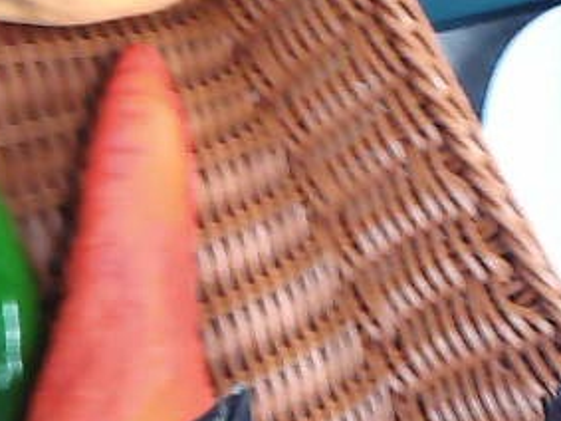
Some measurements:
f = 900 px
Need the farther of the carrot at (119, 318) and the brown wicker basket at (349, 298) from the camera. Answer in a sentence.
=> I think the brown wicker basket.
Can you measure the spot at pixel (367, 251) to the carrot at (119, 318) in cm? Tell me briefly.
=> About 8.5 cm.
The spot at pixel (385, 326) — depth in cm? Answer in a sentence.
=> I'd say 27.3 cm.
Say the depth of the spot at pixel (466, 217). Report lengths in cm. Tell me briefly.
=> 25.6 cm or so.
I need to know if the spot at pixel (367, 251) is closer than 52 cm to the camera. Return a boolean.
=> true
